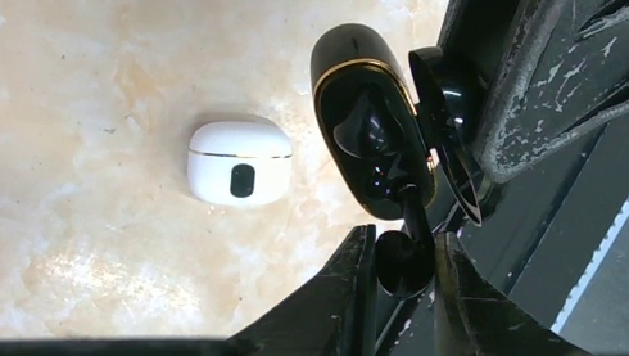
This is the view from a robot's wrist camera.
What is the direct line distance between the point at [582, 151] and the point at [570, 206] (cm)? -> 4.1 cm
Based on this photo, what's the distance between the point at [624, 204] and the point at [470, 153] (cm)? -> 33.9 cm
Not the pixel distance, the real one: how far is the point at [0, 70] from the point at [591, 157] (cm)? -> 35.5 cm
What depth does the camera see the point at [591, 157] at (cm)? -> 37.0 cm
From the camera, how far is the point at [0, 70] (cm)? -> 28.5 cm
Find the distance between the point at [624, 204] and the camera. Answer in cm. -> 39.0 cm
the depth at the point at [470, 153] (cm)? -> 11.8 cm
